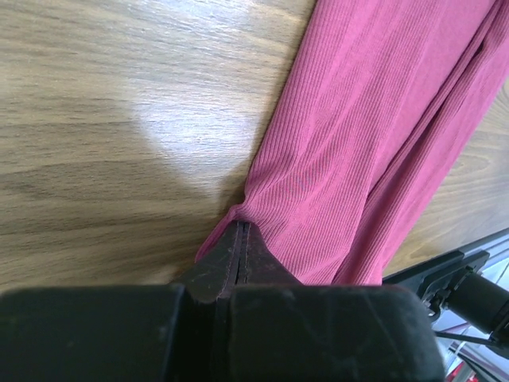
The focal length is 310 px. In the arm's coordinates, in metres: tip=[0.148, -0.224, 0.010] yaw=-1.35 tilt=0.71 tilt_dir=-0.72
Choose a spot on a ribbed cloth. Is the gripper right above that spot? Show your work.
Ribbed cloth: at (393, 83)
Spot straight below the gripper: (239, 225)
Gap right in the picture ~ 0.086 m
Gap up in the picture ~ 0.060 m
Picture right, in the arm's axes = (cos(yaw), sin(yaw)) = (cos(-1.35), sin(-1.35)) = (0.219, -0.976)
Picture up, in the arm's axes = (-sin(yaw), cos(yaw)) = (0.976, 0.219)
Move = gap right * picture right + gap up * picture up = 0.086 * (0.219, -0.976) + 0.060 * (0.976, 0.219) = (0.077, -0.071) m
New position = tip + move = (0.148, -0.224) + (0.077, -0.071) = (0.225, -0.295) m
Distance to move = sqrt(0.077**2 + (-0.071)**2) = 0.105 m
Lined up (within 0.02 m)? 0.105 >= 0.02, so no
